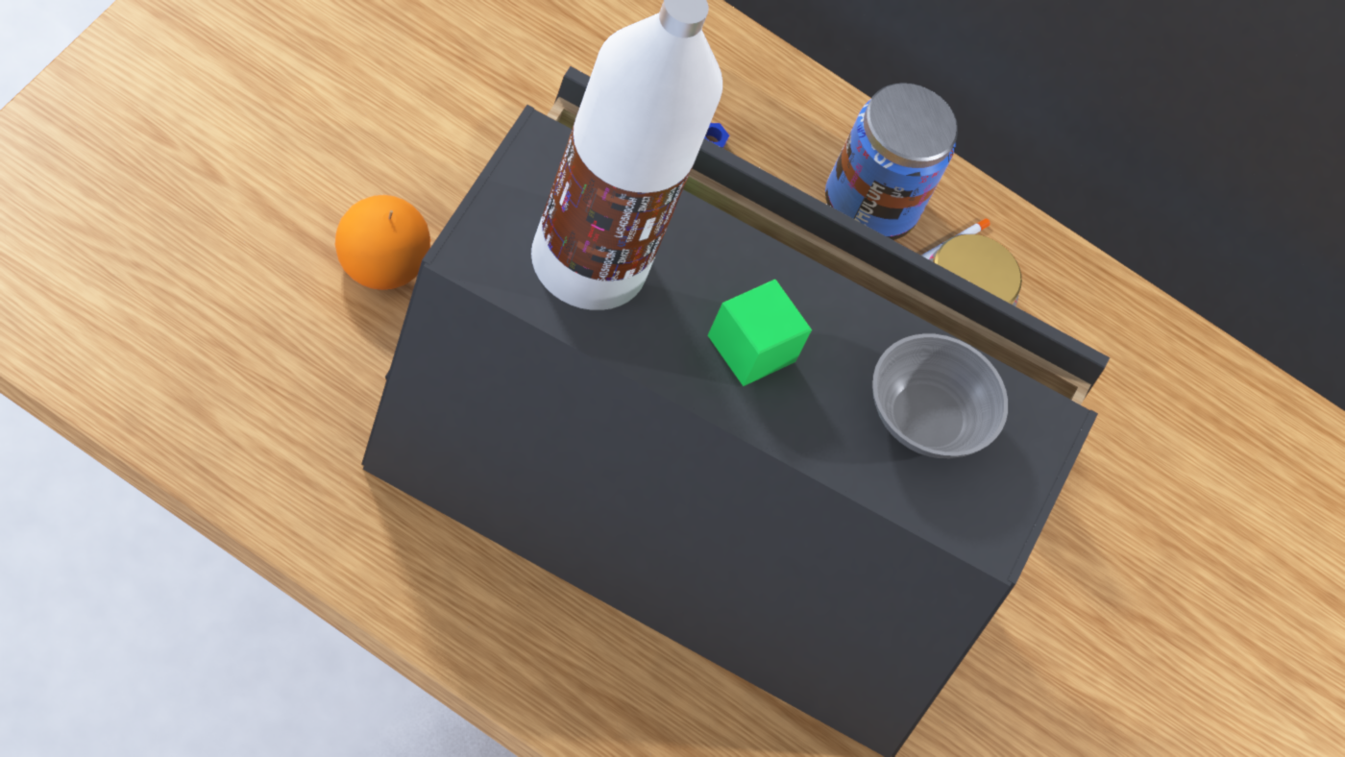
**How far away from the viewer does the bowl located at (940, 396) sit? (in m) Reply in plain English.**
2.32 meters or so.

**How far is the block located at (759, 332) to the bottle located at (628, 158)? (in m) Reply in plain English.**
Straight line: 0.20 meters.

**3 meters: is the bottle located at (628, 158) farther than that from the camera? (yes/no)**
No.

